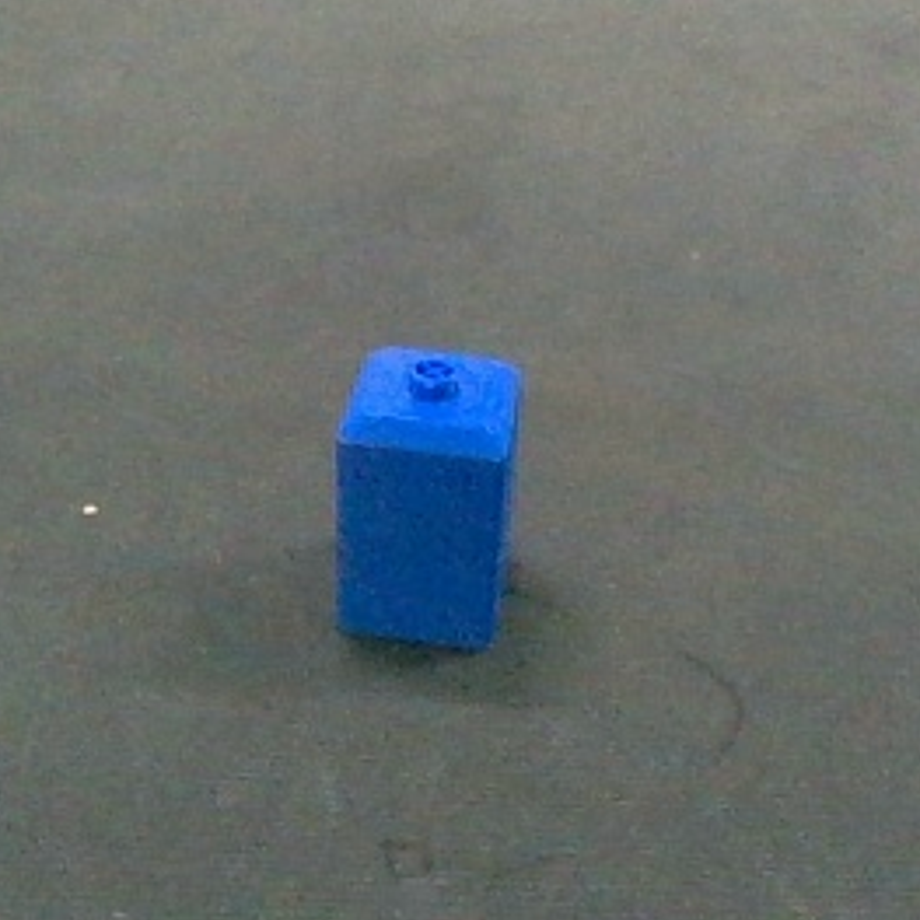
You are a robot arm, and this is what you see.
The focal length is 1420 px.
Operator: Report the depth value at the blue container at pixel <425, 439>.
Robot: 37.1 centimeters
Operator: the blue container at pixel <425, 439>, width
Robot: 4.7 centimeters
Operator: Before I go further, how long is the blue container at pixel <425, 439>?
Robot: 8.3 centimeters
